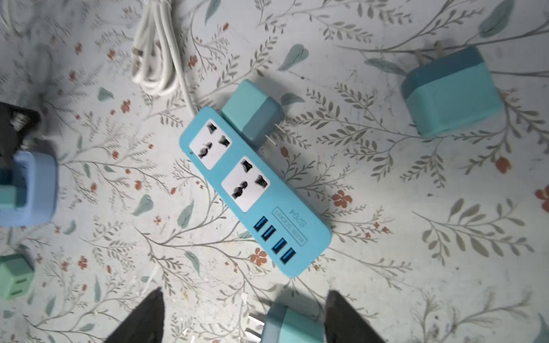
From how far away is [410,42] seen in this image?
203 millimetres

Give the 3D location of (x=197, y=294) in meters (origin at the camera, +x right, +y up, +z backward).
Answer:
(-0.081, -0.119, -0.224)

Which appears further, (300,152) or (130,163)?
(130,163)

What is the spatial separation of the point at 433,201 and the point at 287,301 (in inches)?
5.52

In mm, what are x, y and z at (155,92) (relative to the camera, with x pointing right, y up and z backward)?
(-137, 85, -244)

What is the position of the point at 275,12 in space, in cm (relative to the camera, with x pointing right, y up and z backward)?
(-0.1, 15.3, -23.5)

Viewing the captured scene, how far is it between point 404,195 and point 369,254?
0.052 metres

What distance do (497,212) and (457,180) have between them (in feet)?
0.097

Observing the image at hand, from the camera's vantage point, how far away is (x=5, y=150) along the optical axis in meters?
0.225

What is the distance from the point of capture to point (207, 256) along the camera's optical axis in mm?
225

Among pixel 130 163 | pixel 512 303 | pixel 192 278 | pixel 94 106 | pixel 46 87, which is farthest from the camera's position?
pixel 46 87

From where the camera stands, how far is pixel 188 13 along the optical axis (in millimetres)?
261

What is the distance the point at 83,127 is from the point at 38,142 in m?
0.105

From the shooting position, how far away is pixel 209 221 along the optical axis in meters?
0.229

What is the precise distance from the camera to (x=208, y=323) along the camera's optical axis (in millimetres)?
218

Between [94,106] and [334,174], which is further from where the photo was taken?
[94,106]

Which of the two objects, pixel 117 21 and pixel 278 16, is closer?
pixel 278 16

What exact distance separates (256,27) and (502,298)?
0.288 m

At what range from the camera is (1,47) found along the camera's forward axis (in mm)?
357

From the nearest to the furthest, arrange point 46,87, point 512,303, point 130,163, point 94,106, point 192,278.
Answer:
point 512,303
point 192,278
point 130,163
point 94,106
point 46,87

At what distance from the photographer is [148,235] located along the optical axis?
24.4 centimetres

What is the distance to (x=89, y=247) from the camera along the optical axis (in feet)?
0.862

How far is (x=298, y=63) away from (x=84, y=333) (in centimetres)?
39.1
